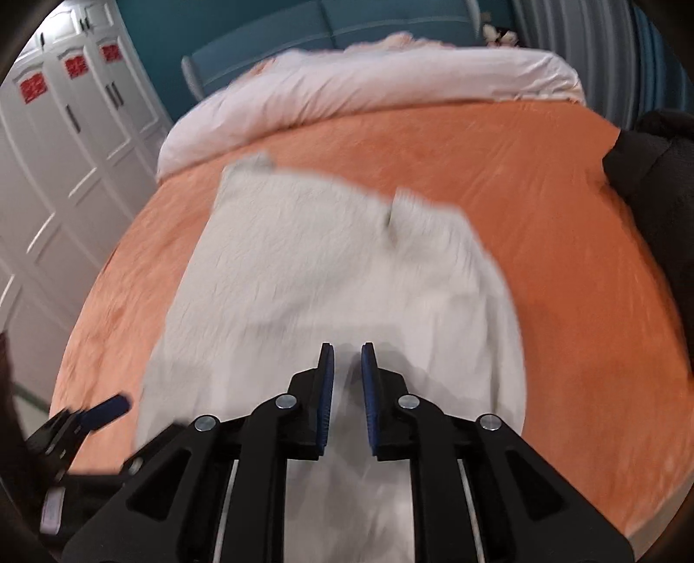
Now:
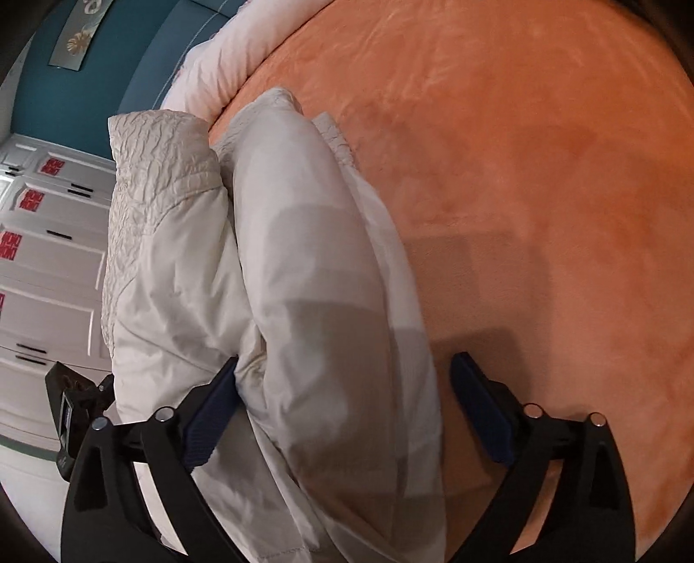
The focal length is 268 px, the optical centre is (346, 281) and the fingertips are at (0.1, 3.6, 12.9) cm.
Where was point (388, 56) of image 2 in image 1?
[496, 215]
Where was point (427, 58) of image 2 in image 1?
[518, 236]
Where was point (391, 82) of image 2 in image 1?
[494, 238]
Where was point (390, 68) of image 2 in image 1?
[496, 226]
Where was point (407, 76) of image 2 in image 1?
[505, 243]
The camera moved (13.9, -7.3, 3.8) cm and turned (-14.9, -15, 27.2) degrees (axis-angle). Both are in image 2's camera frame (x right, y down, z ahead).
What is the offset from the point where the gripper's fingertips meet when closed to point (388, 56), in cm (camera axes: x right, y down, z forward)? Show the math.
Match in image 1: (496, 215)
Lens distortion: too large to triangulate
Depth ~ 17.1 cm
Right of the camera ~ 3.7 cm
Down from the camera ~ -19.8 cm
Offset = (right, down, depth) - fingertips = (3.7, -19.8, 17.1) - (0.1, 3.6, 12.9) = (3.6, -23.4, 4.2) cm
Between the fingers? no
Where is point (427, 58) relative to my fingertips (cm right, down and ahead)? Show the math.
Match in image 1: (518, 236)
Lens distortion: too large to triangulate
Depth ~ 14.1 cm
Right of the camera ~ 6.1 cm
Down from the camera ~ -16.8 cm
Offset = (right, down, depth) - fingertips = (6.1, -16.8, 14.1) - (0.1, 3.6, 12.9) = (6.0, -20.4, 1.2) cm
Between the fingers? no
